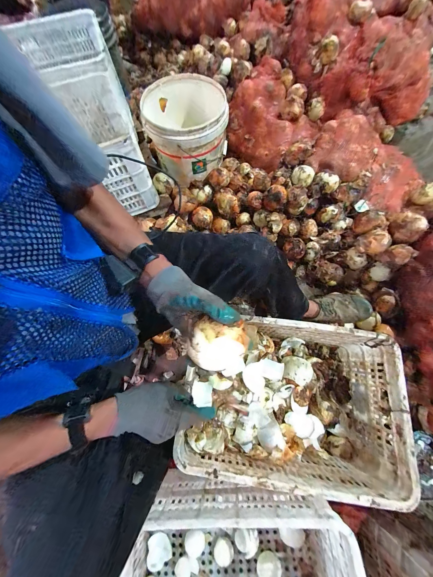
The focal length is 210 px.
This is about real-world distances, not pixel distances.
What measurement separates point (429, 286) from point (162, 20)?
202.3 centimetres

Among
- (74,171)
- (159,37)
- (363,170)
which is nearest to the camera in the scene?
(74,171)

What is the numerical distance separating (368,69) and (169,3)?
1279 mm

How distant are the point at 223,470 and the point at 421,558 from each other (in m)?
0.47

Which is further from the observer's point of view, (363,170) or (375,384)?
(363,170)

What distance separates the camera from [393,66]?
882mm

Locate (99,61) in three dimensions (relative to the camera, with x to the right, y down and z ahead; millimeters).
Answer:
(-388, -751, 690)

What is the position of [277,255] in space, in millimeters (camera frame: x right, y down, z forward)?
(133, -72, 451)

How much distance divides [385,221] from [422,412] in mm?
659

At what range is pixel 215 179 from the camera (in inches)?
33.87

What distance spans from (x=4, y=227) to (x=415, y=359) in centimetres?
105.7

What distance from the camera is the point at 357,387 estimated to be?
0.65 metres

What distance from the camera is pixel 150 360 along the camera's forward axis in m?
0.78

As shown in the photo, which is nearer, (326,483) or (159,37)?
(326,483)

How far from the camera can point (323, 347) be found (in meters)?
0.74

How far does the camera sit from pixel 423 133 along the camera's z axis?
3.658ft

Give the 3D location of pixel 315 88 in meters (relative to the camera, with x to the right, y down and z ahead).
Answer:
(0.461, -0.931, 0.970)

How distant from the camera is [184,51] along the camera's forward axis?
1.17 metres

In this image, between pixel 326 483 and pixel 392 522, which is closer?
pixel 326 483

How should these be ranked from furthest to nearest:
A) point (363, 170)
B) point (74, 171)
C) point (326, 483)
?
point (363, 170) > point (326, 483) > point (74, 171)

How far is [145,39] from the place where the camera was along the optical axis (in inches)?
50.66

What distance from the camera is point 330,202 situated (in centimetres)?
80.6

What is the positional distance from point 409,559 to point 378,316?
1.967ft
